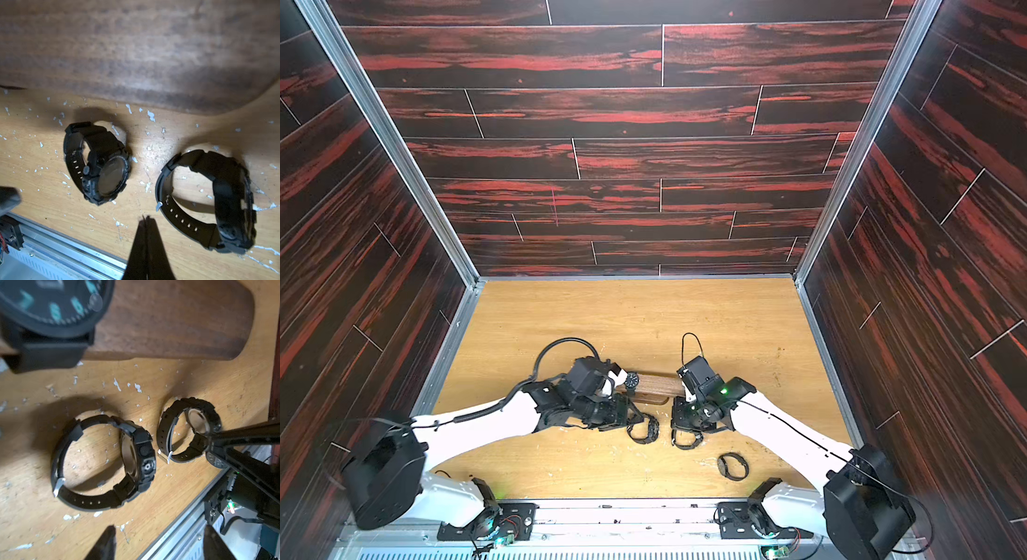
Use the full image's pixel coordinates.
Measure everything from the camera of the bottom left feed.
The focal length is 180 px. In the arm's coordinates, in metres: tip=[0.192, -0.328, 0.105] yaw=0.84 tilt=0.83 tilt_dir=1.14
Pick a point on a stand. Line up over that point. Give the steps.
Stand: pixel (170, 319)
Spot straight below the gripper: (78, 473)
Offset right in the image ≈ 0.021 m
Offset up in the image ≈ 0.102 m
Image right, in the arm's axes = (cos(yaw), sin(yaw)) = (cos(0.84), sin(0.84)) = (0.667, 0.745)
Image up, in the arm's axes = (-sin(yaw), cos(yaw)) = (-0.745, 0.667)
Move = offset right · image right + offset up · image up = 0.021 · (0.667, 0.745) + 0.102 · (-0.745, 0.667) = (-0.062, 0.084) m
New position = tip + move = (0.192, -0.328) + (-0.062, 0.084) = (0.130, -0.244) m
Distance to move = √((-0.062)² + 0.084²) = 0.104 m
Lined up already (within 0.02 m)? 0.104 ≥ 0.02, so no
